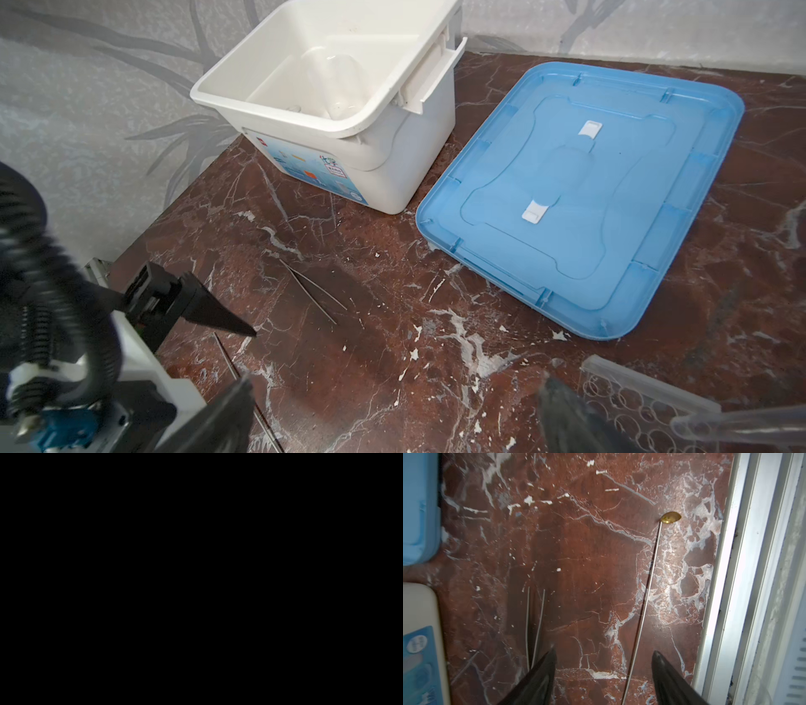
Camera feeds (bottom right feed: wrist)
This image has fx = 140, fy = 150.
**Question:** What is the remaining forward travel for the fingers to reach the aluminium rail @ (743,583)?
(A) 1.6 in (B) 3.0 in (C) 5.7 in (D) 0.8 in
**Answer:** B

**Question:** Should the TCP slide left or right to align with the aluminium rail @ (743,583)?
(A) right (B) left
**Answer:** A

